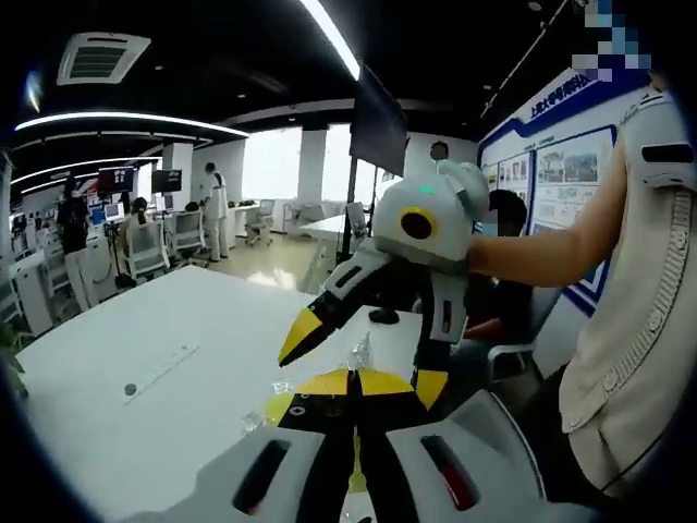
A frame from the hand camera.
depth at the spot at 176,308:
24.9 inches
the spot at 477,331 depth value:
36.0 inches
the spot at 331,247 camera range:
146.1 inches
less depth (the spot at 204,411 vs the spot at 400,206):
The spot at 400,206
